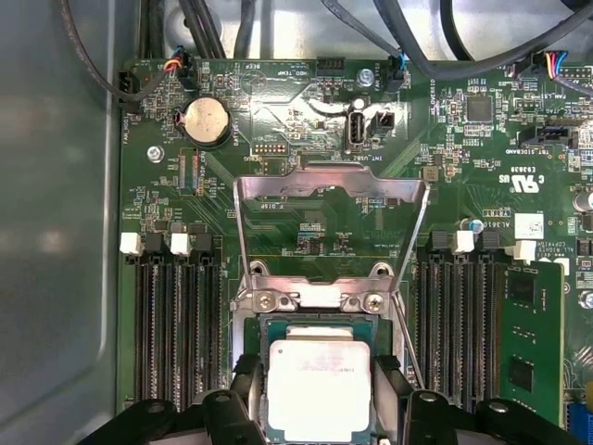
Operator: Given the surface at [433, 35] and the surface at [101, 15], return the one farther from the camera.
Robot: The surface at [433, 35] is more distant.
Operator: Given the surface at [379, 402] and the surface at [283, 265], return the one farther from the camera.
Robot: The surface at [283, 265] is more distant.
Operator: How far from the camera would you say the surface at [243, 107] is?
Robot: Somewhere near 16.6 cm.
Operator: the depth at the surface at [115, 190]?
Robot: It's about 16.4 cm away.
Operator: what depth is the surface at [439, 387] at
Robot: The camera is 16.0 cm from the surface at [439, 387].
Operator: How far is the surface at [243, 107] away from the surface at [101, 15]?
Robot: Around 6.8 cm.
